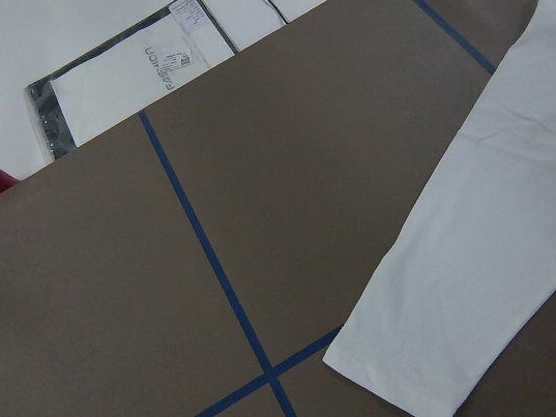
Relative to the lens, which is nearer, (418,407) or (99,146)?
(418,407)

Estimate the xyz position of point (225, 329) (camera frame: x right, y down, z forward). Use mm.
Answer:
(-56, 130, 521)

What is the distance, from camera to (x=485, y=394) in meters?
0.440

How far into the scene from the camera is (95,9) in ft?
3.090

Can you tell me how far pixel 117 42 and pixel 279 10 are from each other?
0.306m

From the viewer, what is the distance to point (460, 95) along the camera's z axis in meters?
0.565

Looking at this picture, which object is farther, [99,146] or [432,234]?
[99,146]

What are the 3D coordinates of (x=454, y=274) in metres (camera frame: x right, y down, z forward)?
(0.179, 0.067, 0.487)

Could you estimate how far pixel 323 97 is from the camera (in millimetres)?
609

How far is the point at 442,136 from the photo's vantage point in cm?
55.0

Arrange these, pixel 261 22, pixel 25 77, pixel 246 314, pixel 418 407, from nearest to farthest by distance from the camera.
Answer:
1. pixel 418 407
2. pixel 246 314
3. pixel 261 22
4. pixel 25 77

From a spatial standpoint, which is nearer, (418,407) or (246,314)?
(418,407)

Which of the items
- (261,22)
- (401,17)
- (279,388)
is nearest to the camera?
(279,388)

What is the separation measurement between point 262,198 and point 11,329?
335mm

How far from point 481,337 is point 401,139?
0.235m

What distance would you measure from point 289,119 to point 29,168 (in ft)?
1.581

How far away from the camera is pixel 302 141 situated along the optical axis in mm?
592

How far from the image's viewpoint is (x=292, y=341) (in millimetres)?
500

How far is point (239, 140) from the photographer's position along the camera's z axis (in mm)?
614

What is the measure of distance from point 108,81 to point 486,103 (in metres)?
0.631

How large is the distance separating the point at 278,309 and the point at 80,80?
60.9 centimetres

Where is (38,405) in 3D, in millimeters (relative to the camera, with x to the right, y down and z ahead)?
(-261, 215, 537)

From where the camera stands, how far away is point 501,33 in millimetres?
586
